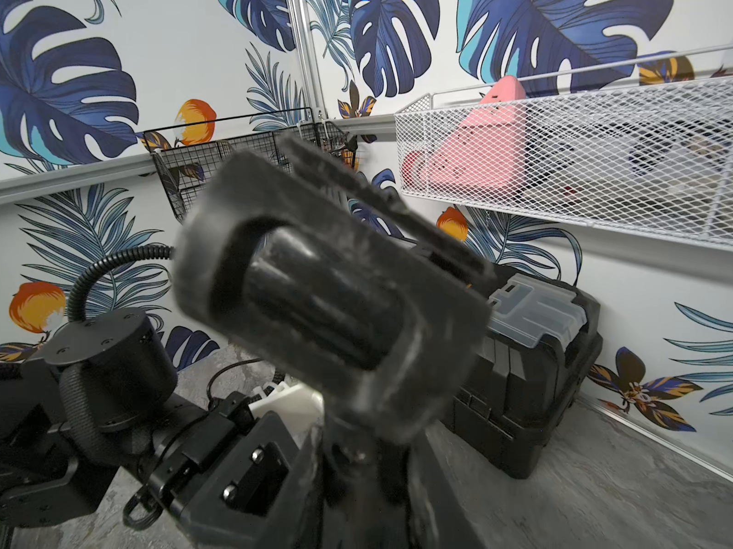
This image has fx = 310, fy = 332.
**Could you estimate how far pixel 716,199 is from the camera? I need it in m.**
0.217 meters.

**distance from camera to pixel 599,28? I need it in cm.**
31.5 centimeters.

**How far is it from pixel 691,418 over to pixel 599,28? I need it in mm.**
461 millimeters.

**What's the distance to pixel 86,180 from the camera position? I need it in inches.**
20.3 inches.

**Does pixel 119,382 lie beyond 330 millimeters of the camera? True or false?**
False.

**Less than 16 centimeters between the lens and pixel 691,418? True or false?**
False.

